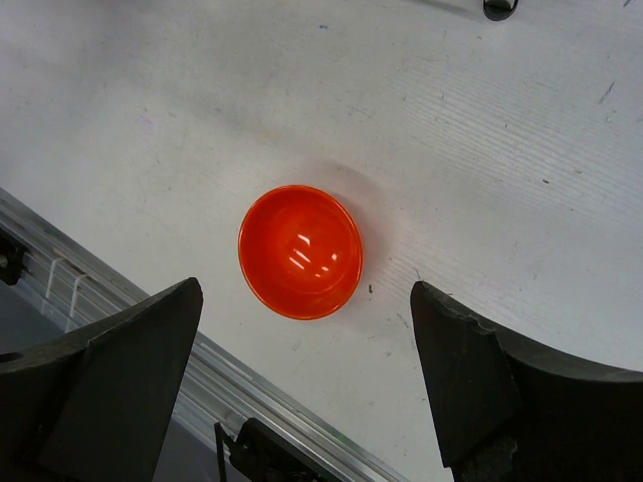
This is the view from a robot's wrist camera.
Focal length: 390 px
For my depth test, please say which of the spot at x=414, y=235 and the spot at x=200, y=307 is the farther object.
My answer is the spot at x=414, y=235.
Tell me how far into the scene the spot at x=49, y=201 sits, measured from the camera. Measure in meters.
0.515 meters, roughly.
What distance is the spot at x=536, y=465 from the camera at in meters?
0.069 meters or so.
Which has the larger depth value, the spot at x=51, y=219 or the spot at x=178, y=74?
The spot at x=51, y=219 is deeper.
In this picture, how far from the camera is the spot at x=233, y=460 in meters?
0.459 meters or so.
